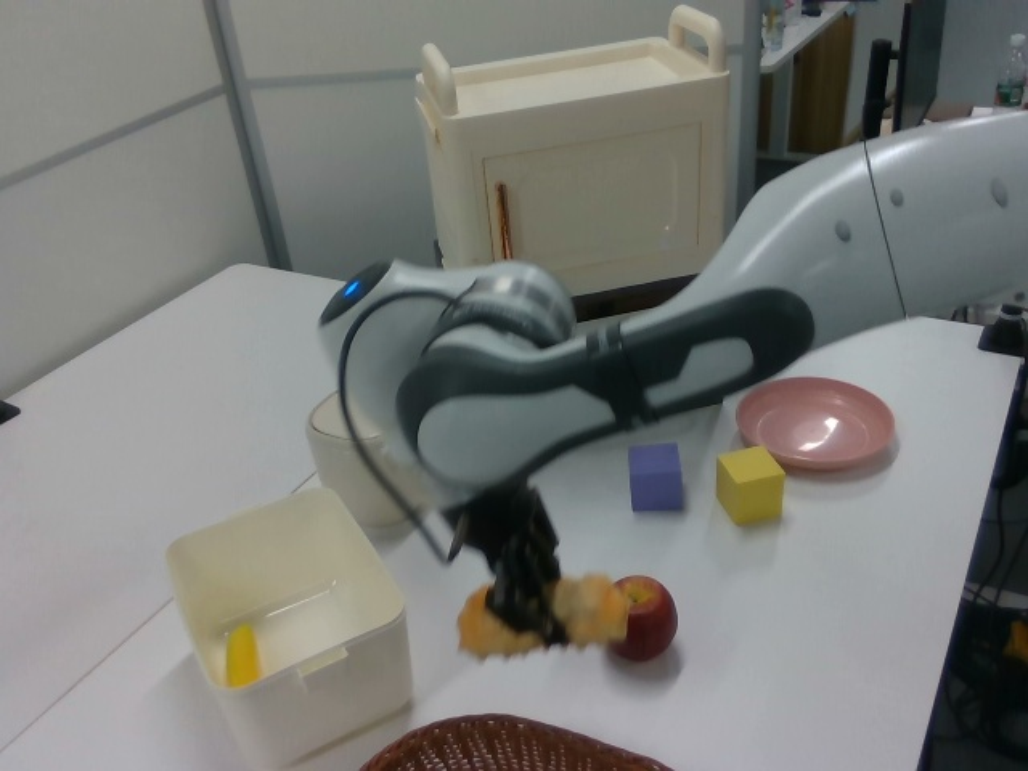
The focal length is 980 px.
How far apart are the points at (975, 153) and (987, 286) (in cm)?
7.6
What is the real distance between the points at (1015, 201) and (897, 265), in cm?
6.8
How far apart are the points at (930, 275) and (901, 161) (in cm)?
6.6
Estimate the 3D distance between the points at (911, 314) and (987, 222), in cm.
7.0
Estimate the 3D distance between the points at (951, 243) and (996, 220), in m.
0.03
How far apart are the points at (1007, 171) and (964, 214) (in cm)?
3.1
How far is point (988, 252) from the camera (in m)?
0.54
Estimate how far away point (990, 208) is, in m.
0.53
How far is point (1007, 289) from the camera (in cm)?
58.1
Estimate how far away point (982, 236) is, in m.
0.54
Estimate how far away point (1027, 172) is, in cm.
52.7
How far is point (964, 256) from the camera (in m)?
0.54
